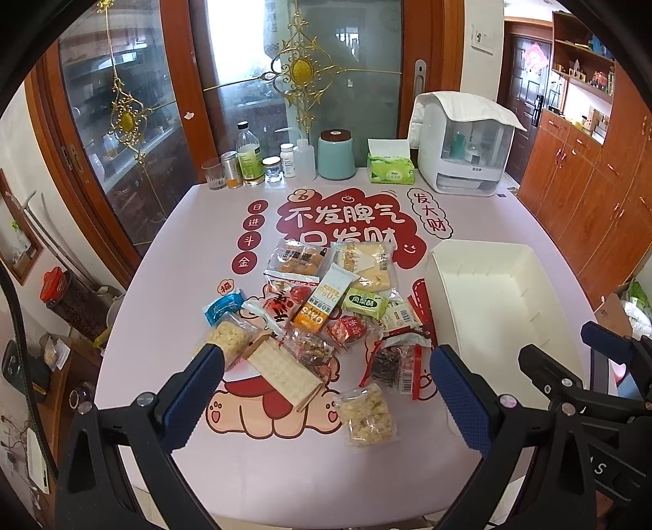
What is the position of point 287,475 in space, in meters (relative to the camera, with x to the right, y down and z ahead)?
(-0.049, 0.263, 0.251)

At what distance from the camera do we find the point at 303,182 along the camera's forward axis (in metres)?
0.701

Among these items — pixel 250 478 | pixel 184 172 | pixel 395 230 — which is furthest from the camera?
pixel 184 172

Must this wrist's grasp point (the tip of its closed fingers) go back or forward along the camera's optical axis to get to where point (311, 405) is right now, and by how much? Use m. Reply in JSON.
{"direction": "forward", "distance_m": 0.187}

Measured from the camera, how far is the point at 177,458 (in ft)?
0.829

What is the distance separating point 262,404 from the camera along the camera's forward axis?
31.9 cm

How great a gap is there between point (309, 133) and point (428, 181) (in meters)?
0.389

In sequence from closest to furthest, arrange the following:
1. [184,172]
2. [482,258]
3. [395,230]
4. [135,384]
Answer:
[135,384] → [482,258] → [395,230] → [184,172]

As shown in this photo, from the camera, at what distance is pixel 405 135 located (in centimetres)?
68.2

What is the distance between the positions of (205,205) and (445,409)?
0.755 meters

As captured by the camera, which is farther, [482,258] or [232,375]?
[482,258]

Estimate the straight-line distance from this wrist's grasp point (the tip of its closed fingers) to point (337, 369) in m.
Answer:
0.245

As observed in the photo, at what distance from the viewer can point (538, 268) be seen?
0.352 m

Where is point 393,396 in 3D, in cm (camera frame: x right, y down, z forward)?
(9.8, 16.9, 31.8)

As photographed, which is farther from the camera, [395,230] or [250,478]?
[395,230]

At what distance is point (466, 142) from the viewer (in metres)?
0.524

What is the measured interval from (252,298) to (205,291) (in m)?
0.104

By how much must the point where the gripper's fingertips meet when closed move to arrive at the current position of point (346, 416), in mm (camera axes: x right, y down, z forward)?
(29, 143, 154)

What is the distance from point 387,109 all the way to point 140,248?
1.289 metres

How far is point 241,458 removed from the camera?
0.265 m

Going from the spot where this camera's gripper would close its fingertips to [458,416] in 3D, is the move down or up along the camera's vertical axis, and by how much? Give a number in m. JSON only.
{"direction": "down", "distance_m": 0.020}

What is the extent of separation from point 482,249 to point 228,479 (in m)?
0.560

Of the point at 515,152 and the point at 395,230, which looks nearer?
the point at 395,230

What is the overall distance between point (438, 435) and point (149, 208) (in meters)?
1.386

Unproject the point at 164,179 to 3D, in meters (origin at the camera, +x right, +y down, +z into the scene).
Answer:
(-0.642, -0.386, 0.800)

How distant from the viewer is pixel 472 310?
15.58 inches

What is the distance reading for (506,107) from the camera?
76.11 inches
